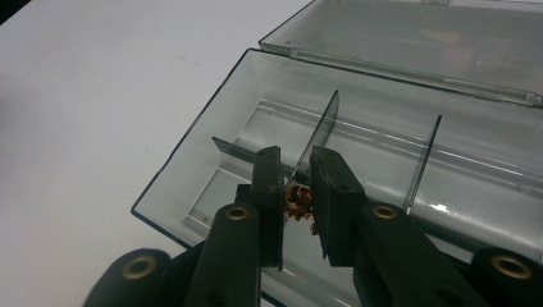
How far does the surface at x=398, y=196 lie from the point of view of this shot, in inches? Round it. I'd say 6in.
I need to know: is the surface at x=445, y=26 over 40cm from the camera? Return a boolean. false
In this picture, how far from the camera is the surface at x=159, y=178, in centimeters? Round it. It's 15cm away.
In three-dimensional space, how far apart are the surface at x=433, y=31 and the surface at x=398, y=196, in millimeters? Close to 140mm.
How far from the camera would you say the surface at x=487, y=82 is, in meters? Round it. Somewhere near 0.18m.
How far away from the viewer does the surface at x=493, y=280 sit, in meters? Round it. Maybe 0.05m.
